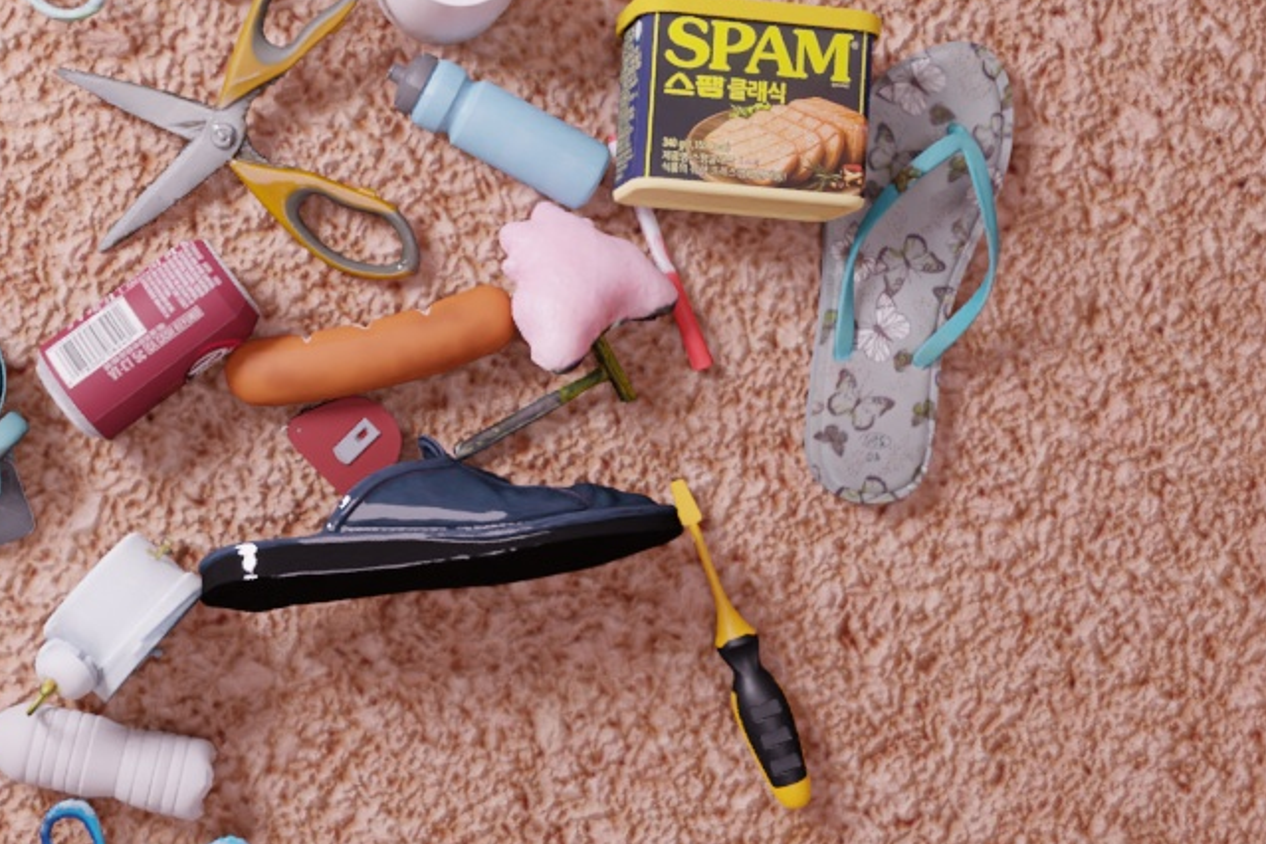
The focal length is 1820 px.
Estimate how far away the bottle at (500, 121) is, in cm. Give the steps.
Edge pixels: (391, 69), (600, 183)
True span ≈ 13.1 cm
Apparent span = √((600 - 391)² + (183 - 69)²) = 238 px
Depth = focal length · true span / apparent span = 1820 · 13.1 / 238 = 100.2 cm
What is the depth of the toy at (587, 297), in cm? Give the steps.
Edge pixels: (531, 358), (665, 276)
True span ≈ 8.6 cm
Apparent span = √((665 - 531)² + (358 - 276)²) = 157 px
Depth = focal length · true span / apparent span = 1820 · 8.6 / 157 = 99.7 cm
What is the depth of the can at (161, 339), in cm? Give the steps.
Edge pixels: (58, 406), (238, 280)
True span ≈ 11.9 cm
Apparent span = √((238 - 58)² + (406 - 280)²) = 220 px
Depth = focal length · true span / apparent span = 1820 · 11.9 / 220 = 98.4 cm
